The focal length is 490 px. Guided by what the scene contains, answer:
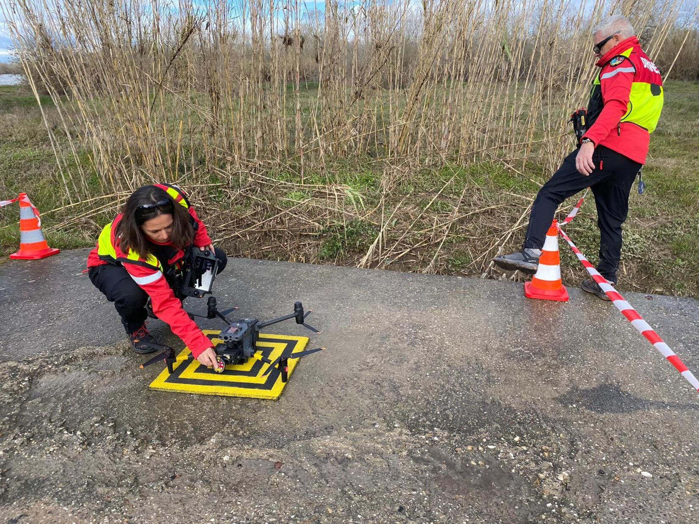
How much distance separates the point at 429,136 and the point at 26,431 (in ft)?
18.8

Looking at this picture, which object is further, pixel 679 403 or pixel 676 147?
pixel 676 147

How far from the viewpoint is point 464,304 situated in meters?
3.56

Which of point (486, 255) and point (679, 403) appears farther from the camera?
point (486, 255)

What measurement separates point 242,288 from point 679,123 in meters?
10.7

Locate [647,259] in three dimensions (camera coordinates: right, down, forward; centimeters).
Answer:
(279, -2, 459)

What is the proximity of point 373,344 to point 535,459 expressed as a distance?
115cm

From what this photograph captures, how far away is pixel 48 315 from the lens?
333 centimetres

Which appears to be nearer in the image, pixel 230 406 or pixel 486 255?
pixel 230 406

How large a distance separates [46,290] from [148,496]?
2484 millimetres

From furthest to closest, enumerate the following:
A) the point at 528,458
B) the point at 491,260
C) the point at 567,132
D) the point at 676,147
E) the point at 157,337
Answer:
1. the point at 676,147
2. the point at 567,132
3. the point at 491,260
4. the point at 157,337
5. the point at 528,458

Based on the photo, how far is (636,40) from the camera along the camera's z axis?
10.7 feet

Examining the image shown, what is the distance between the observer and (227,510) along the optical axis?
184 centimetres

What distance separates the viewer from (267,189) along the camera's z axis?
5828 millimetres

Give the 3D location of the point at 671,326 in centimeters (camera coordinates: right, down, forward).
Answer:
(213, 43, 325)

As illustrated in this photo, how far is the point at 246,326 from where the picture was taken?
2557 mm

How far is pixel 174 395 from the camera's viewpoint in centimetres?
248

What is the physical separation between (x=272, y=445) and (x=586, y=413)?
1508 millimetres

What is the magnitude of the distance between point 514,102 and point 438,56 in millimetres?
1318

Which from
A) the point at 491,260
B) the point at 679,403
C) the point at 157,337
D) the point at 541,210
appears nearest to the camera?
the point at 679,403

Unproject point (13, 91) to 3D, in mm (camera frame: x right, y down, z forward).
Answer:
(-10454, -5316, 15242)

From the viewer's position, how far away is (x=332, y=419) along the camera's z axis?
232cm

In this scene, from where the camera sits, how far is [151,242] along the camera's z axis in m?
2.67
